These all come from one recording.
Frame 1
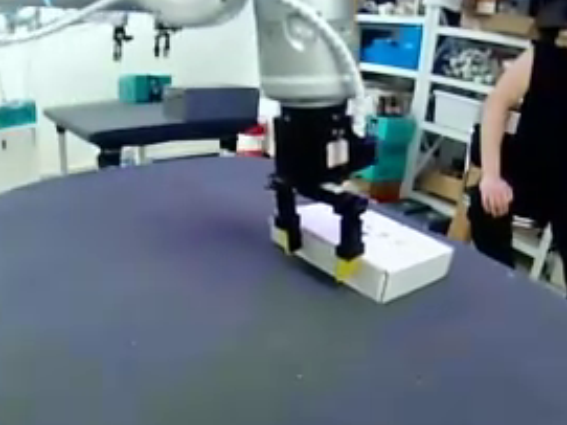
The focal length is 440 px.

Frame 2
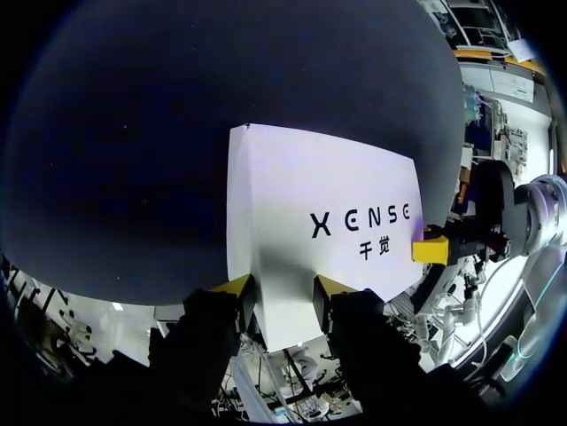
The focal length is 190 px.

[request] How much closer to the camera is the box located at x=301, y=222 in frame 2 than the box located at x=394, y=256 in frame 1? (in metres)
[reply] 0.392
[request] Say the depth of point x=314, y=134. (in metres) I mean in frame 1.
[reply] 0.420
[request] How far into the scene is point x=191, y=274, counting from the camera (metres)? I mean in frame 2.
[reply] 0.159
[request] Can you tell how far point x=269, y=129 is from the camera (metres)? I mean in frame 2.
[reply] 0.101
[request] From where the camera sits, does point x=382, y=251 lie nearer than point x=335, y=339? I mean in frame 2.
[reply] No.
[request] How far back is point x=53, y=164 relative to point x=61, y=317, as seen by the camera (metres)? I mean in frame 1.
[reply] 2.368
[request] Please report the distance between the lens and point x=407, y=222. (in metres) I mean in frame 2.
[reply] 0.155
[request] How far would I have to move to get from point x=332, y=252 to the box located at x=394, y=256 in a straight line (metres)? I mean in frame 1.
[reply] 0.074
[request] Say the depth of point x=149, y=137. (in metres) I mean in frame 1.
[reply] 1.538
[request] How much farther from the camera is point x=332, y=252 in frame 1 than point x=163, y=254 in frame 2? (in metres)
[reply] 0.367
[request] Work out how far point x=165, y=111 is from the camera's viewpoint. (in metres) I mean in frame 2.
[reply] 0.106
